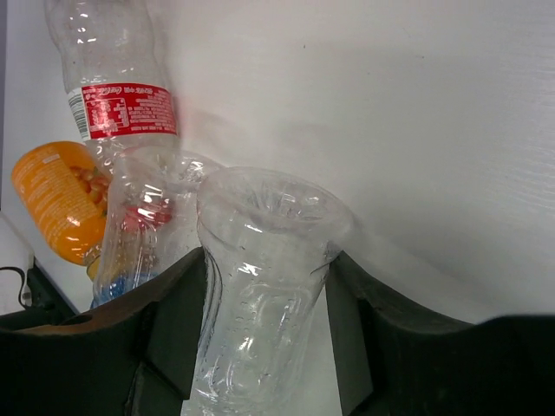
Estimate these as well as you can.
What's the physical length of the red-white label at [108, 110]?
I'd say 58 millimetres.
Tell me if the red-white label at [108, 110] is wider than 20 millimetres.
yes
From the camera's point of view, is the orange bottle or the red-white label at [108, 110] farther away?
The orange bottle, I'd say.
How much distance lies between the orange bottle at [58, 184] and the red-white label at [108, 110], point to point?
That's roughly 73 millimetres.
